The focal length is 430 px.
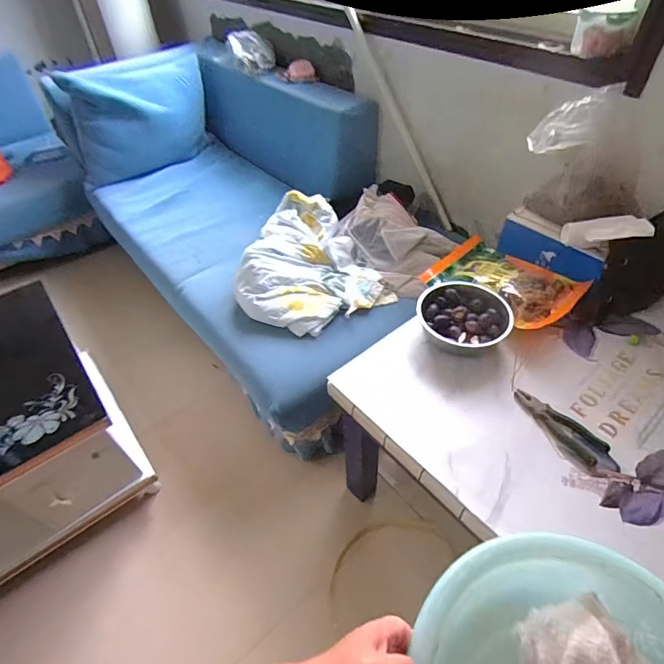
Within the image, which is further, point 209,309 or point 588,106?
point 209,309

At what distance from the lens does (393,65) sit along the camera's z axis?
1542 millimetres

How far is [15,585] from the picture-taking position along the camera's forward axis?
1.201 meters

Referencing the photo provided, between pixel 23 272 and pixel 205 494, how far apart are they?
60.73 inches

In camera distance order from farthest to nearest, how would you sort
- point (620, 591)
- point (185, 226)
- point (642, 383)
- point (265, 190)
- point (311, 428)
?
point (265, 190)
point (185, 226)
point (311, 428)
point (642, 383)
point (620, 591)

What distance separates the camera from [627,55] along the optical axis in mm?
1042

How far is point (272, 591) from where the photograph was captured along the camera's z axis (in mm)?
1291

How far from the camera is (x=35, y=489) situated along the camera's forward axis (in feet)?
3.538

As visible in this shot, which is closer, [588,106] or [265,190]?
[588,106]

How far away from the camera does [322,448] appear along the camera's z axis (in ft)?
4.521

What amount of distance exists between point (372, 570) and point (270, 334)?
0.775 metres

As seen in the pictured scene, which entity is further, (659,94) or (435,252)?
(435,252)

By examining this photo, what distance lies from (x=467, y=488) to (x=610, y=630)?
0.390 m

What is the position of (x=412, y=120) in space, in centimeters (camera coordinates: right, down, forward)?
(29.8, -78.5, 158.6)

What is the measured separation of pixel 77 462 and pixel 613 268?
4.743 feet

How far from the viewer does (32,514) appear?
1.125 metres

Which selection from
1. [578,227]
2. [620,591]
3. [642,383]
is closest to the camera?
[620,591]

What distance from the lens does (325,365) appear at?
1295 millimetres

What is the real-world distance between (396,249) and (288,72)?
107.4cm

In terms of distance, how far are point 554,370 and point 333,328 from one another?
613mm

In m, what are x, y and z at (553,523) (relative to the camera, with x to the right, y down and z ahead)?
(0.403, 0.348, 0.777)

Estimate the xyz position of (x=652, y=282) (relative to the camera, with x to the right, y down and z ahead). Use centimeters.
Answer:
(87.3, -13.5, 116.5)

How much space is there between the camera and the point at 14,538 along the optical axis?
1137 millimetres
